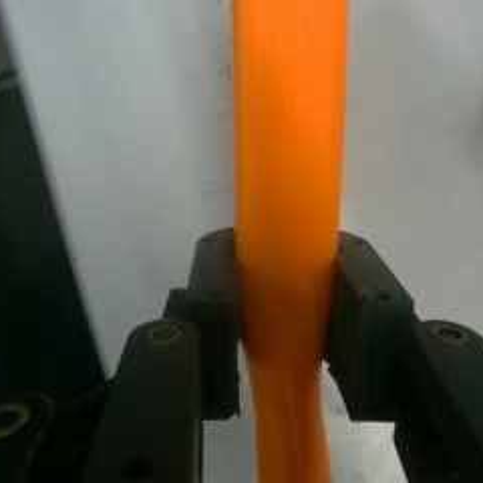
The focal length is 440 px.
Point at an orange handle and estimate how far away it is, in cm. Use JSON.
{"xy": [290, 31], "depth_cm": 7.9}
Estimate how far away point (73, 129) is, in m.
0.207
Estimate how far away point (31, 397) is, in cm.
6.2
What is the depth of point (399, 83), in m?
0.181
